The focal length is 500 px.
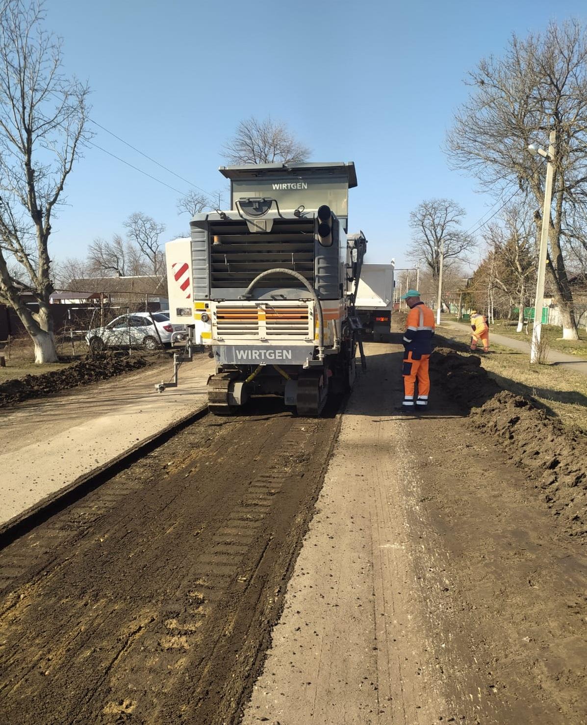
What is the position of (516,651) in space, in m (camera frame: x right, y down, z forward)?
(1.21, 1.57, 2.74)

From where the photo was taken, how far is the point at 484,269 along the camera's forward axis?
44.0 meters

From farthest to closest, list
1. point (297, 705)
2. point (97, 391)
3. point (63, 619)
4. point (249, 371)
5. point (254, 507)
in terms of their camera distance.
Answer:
1. point (97, 391)
2. point (249, 371)
3. point (254, 507)
4. point (63, 619)
5. point (297, 705)

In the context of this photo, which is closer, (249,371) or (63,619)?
(63,619)

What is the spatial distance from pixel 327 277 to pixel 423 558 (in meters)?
4.24

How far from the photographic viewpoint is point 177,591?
131 inches

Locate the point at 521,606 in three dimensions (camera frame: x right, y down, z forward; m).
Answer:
(1.41, 1.52, 3.13)

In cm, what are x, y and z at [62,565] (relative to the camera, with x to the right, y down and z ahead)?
(-170, 149, 370)

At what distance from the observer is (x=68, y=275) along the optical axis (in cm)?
7794

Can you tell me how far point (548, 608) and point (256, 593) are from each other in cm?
182

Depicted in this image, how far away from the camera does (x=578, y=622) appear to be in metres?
2.97

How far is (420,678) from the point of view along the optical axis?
8.46 feet

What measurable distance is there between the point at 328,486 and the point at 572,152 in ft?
66.7

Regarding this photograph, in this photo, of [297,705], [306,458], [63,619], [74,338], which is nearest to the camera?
[297,705]

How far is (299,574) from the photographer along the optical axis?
3543mm

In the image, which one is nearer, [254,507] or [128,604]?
[128,604]

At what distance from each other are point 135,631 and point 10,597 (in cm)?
102

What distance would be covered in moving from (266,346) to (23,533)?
3898 mm

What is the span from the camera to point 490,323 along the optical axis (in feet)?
133

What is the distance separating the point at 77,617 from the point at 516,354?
17.9 metres

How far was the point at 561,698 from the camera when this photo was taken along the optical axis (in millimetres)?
2414

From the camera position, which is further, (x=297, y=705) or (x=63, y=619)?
(x=63, y=619)

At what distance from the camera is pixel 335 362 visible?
9.10 m
